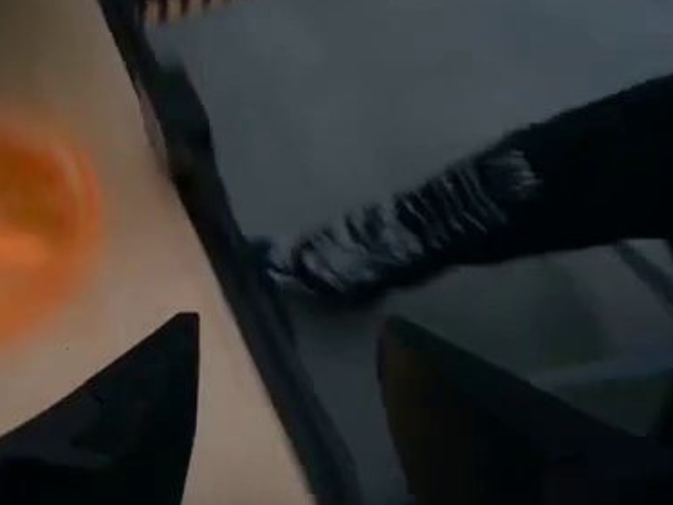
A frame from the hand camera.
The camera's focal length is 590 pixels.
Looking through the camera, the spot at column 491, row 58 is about 150 cm away.
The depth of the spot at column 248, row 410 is 27 cm.
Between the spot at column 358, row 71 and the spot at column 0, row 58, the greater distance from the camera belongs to the spot at column 358, row 71.
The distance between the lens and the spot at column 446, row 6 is 158 cm.
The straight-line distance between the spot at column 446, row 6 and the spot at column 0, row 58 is 143 cm.
